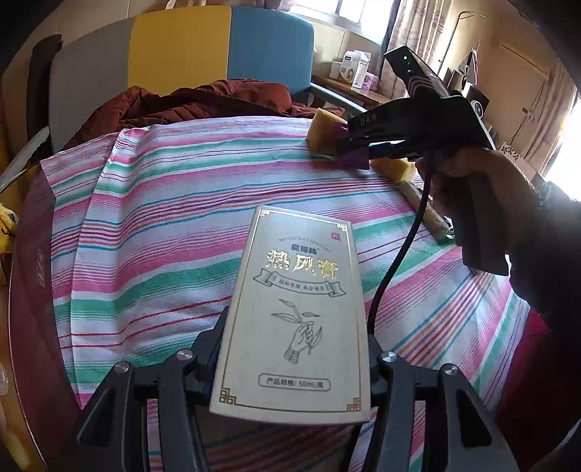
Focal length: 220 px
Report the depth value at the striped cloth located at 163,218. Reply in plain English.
Its depth is about 16.0 cm.
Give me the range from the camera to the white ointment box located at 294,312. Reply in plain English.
It's about 8.5 cm away.
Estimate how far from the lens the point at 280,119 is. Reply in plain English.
34.6 cm, roughly.
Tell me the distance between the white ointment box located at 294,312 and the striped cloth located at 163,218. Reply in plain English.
About 13.7 cm, straight-line.
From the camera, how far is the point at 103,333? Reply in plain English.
Maybe 10.1 cm.
